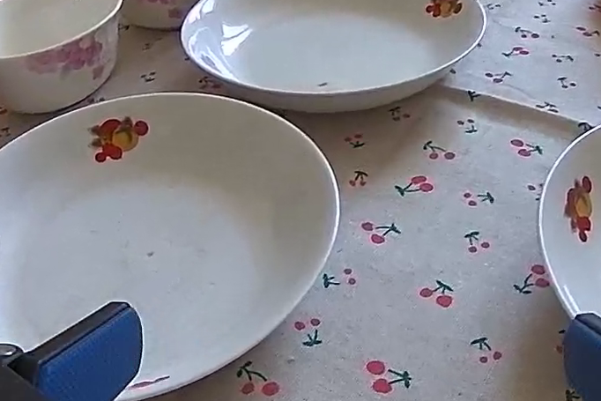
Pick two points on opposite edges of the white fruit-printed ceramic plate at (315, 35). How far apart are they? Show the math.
Physical size: about 17.9 cm
Edge pixels: (181, 34), (482, 34)
Apparent size = 482 - 181 = 301 px
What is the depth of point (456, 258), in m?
0.279
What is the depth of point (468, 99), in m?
0.372
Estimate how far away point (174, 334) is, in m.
0.245
